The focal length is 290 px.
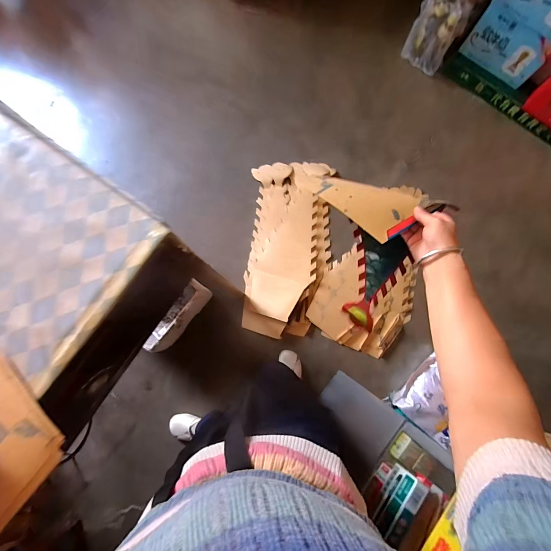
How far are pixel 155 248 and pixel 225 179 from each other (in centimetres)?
110.7

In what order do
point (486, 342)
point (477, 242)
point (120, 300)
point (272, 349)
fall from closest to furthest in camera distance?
point (486, 342)
point (120, 300)
point (272, 349)
point (477, 242)

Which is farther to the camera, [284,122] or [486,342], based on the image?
[284,122]

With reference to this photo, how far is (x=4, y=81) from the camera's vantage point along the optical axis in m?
1.330

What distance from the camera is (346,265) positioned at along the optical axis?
128.6 cm

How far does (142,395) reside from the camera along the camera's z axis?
4.013 ft

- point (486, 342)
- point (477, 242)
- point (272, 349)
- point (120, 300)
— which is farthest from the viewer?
point (477, 242)

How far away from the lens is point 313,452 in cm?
40.9

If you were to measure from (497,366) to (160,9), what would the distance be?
201.9 cm

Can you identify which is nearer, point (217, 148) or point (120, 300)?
point (120, 300)

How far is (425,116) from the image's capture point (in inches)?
53.19

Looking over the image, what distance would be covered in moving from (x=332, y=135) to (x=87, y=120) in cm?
122.7

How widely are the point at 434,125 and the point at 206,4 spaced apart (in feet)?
4.321

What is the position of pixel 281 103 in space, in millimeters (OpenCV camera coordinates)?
(31, -863, 1469)

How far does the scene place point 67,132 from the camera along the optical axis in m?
1.356

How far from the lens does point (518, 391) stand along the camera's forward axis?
298mm

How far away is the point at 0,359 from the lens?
399 millimetres

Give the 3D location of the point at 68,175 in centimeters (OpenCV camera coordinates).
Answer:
(-31.2, -15.0, 44.0)

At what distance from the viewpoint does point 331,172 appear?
1.322 metres

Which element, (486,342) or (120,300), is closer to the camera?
(486,342)

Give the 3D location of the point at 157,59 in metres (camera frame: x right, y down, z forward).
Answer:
(-0.586, -1.078, 1.456)

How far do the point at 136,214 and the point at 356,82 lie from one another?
1.460 m

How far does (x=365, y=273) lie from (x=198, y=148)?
1077 millimetres
